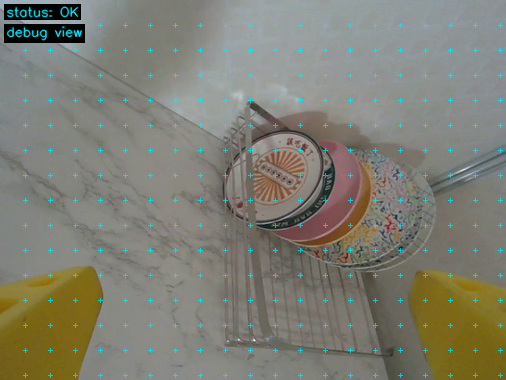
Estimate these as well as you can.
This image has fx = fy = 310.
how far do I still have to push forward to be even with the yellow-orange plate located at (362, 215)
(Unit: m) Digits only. 0.347
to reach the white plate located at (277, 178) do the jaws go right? yes
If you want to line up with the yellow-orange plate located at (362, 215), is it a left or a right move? right
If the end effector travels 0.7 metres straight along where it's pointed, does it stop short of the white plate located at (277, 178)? no
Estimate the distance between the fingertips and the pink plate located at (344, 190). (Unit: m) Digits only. 0.411
